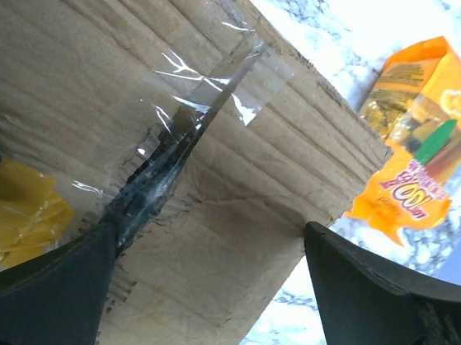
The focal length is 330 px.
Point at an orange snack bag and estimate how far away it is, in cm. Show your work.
Pixel: (425, 106)
Edge pixels: (370, 225), (460, 61)
Span in the image = √((460 - 370)² + (225 - 61)²) = 187 px
Actual span ≈ 17.3 cm
Depth = focal length × actual span / span in the image = 330 × 17.3 / 187 = 30.5 cm
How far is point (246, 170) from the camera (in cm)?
13.4
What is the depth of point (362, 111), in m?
0.33
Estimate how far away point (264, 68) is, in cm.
12.4
